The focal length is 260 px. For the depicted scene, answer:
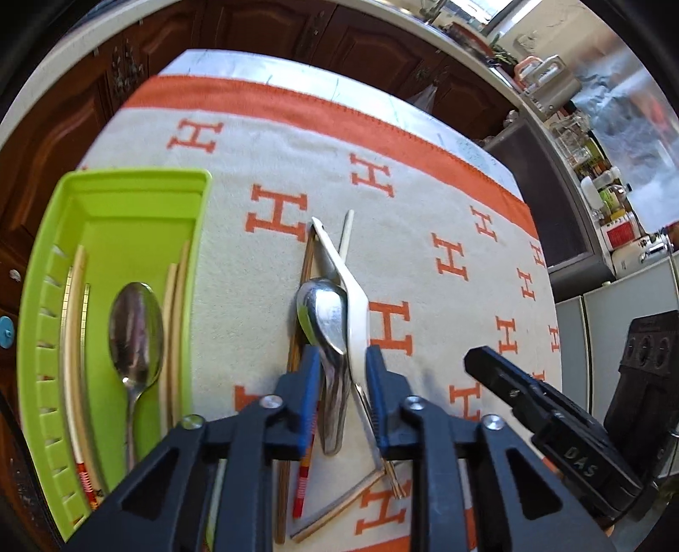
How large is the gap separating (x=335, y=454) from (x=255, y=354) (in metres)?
0.088

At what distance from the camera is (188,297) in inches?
4.27

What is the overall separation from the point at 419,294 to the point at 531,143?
0.877 meters

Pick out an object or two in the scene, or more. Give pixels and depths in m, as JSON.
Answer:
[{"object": "H-patterned blanket", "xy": [425, 238], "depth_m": 0.246}]

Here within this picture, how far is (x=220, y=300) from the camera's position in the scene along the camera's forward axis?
0.516 ft

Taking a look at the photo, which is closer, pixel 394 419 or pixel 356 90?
pixel 394 419

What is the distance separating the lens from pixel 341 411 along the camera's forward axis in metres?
0.153

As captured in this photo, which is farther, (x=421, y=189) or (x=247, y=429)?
(x=421, y=189)

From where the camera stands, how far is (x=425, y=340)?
210mm

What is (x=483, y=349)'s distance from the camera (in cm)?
13.7

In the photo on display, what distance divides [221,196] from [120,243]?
8.6 cm

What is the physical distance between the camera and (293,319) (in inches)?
6.81

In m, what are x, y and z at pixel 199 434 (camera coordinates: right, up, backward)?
(-0.042, -0.044, -0.062)

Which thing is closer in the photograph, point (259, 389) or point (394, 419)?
point (394, 419)

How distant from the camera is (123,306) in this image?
10.5 cm

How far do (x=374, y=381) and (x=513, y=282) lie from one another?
30.6 cm

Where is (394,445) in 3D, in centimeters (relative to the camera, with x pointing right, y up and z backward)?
(1.6, -4.6, -6.6)

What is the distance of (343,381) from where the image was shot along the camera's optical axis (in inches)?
5.89
